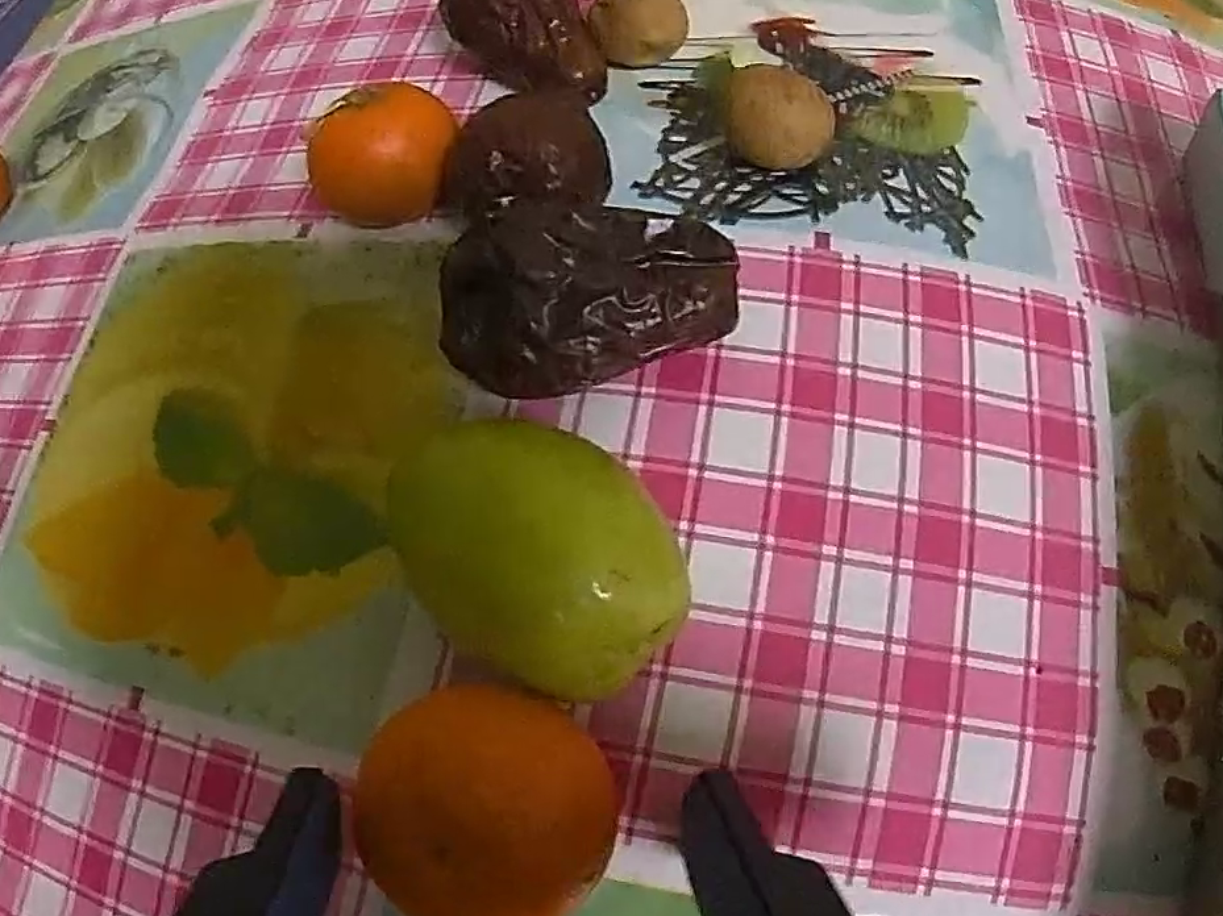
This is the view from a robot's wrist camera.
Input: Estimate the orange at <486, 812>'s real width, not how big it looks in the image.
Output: 0.038 m.
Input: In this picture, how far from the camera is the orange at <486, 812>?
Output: 0.104 m.
